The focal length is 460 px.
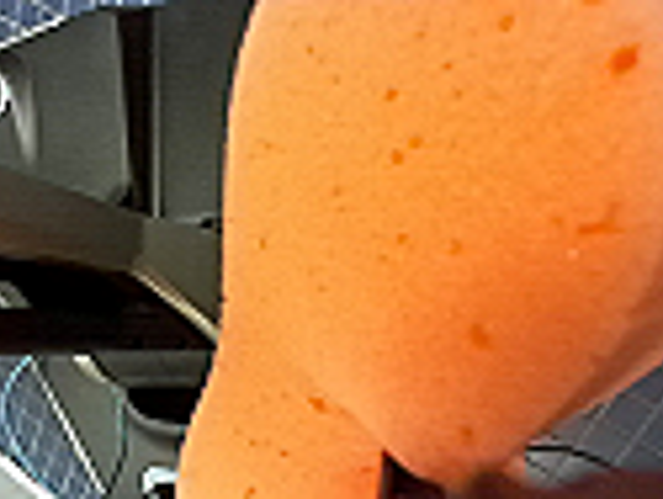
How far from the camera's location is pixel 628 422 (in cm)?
61.0

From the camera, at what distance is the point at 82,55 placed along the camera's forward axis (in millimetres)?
485

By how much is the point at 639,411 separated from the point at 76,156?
0.755 metres

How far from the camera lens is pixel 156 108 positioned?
1.622 ft

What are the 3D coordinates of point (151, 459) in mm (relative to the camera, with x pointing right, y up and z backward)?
(-180, -210, -464)

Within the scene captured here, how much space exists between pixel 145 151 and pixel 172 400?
9.89 inches

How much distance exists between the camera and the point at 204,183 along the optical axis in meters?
0.467

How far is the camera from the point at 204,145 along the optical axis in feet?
1.541

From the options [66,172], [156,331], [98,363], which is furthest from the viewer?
[66,172]

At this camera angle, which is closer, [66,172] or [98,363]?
[98,363]

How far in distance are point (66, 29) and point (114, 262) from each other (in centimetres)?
39.2

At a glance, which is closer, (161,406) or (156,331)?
(156,331)

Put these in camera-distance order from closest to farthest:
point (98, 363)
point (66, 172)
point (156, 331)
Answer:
point (156, 331)
point (98, 363)
point (66, 172)

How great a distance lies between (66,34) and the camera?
0.492 meters

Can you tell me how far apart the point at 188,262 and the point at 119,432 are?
30.9 cm

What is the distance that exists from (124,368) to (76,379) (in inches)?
6.63

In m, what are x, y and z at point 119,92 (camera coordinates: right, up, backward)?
(-0.212, 0.156, -0.468)

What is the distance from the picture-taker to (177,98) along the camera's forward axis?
1.600 feet

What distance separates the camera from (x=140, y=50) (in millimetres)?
487

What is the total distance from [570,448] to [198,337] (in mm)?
595

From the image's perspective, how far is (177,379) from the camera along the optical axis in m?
0.362

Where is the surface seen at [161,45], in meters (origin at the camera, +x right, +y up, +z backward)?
(-0.182, 0.219, -0.501)

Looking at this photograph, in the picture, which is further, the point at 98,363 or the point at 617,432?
the point at 617,432
